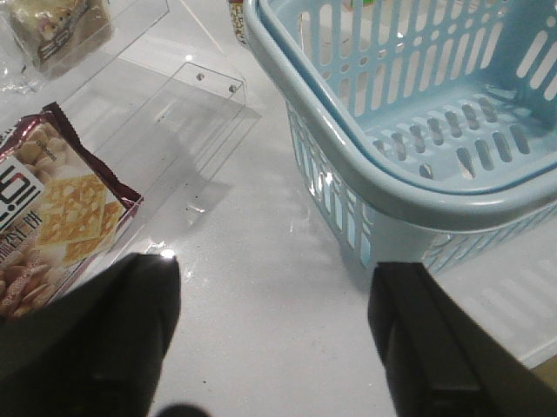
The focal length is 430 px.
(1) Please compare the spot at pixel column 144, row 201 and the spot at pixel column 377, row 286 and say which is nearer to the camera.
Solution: The spot at pixel column 377, row 286.
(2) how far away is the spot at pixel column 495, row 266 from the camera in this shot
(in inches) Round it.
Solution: 14in.
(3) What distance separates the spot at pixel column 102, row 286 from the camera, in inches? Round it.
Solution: 4in.
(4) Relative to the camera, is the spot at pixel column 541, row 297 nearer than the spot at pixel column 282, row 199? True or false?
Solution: True.
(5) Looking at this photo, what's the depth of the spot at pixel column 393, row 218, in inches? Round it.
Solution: 8in.
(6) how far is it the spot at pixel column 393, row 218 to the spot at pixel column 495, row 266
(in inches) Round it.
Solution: 8in.
